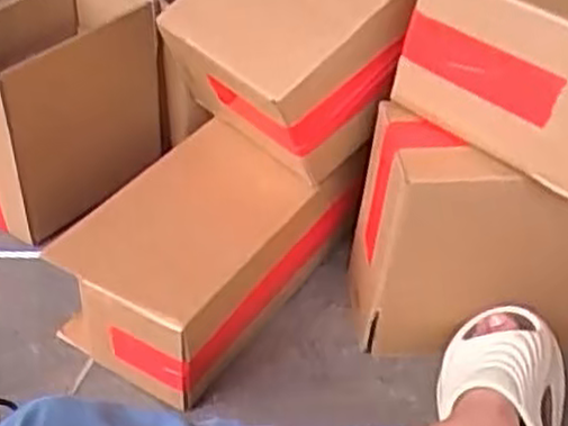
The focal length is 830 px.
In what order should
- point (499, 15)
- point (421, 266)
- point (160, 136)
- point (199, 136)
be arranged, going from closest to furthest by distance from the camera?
1. point (499, 15)
2. point (421, 266)
3. point (199, 136)
4. point (160, 136)

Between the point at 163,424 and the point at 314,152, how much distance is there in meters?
0.424

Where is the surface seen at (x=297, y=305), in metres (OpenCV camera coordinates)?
(0.015, 0.116, 1.042)

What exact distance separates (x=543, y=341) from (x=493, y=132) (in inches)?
8.75

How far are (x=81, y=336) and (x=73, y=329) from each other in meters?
0.015

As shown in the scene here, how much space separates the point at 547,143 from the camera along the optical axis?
793 mm

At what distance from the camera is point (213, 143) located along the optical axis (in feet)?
3.356

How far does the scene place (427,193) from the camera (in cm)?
83.2

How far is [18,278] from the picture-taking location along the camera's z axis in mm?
1004

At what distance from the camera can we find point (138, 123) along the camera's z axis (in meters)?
1.185

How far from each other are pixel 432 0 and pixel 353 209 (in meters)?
0.284

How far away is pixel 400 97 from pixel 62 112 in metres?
0.561

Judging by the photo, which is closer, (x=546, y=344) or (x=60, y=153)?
(x=546, y=344)

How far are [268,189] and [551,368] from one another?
345mm

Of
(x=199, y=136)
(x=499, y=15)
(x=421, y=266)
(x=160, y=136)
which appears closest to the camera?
(x=499, y=15)

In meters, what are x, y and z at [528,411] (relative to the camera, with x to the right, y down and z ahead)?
(0.222, 0.184, 0.791)

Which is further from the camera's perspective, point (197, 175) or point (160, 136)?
point (160, 136)

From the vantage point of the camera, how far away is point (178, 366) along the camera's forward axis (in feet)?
2.696

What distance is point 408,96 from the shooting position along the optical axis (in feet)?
2.889

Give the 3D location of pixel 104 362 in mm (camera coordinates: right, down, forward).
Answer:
(-200, 167, 900)

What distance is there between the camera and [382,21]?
912mm

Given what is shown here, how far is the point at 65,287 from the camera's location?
0.971 metres

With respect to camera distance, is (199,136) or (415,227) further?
(199,136)
